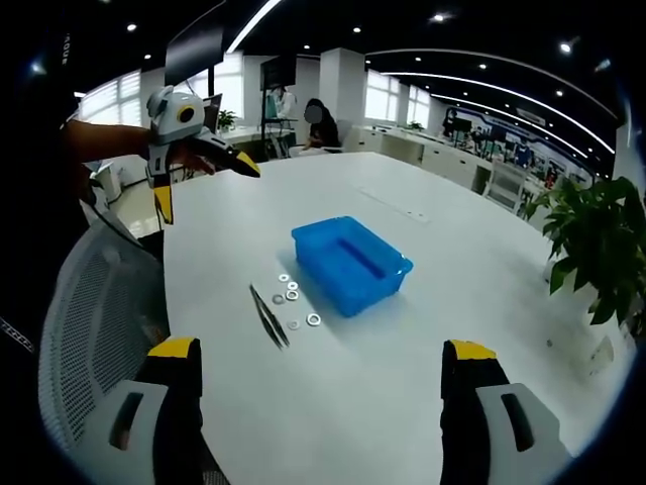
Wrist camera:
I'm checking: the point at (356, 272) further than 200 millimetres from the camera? yes
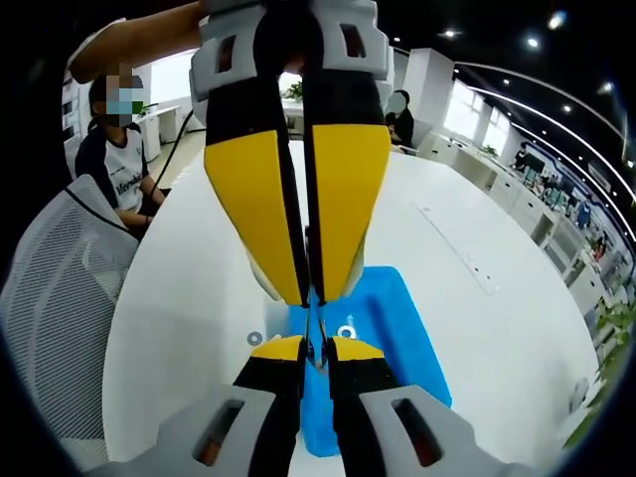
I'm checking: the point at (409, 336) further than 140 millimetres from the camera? yes
